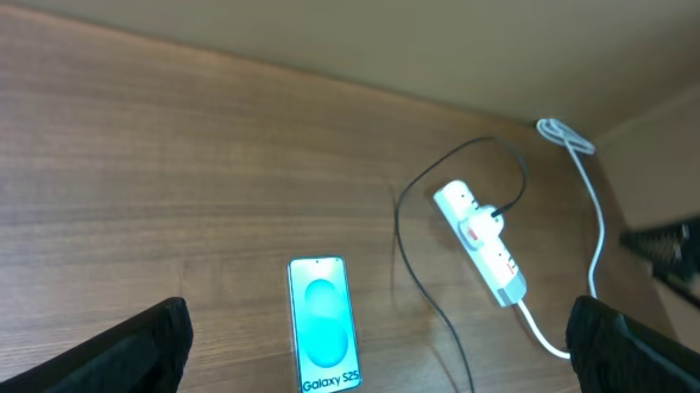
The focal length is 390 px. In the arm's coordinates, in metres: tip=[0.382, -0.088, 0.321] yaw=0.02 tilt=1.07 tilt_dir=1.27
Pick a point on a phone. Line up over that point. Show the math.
Phone: pixel (328, 369)
Going straight down, the gripper lands at: (191, 377)
Offset right in the picture ≈ 0.135 m
Offset up in the picture ≈ 0.012 m
Picture right, in the arm's axes = (cos(yaw), sin(yaw)) = (cos(0.02), sin(0.02)) = (1.000, 0.020)
Picture up, in the arm's axes = (-sin(yaw), cos(yaw)) = (-0.020, 1.000)
Move = offset right × picture right + offset up × picture up = 0.135 × (1.000, 0.020) + 0.012 × (-0.020, 1.000) = (0.135, 0.015) m
New position = tip + move = (0.382, -0.088) + (0.135, 0.015) = (0.517, -0.073) m
Length of the move = √(0.135² + 0.015²) = 0.136 m
Already lined up (within 0.02 m)? 0.136 ≥ 0.02, so no
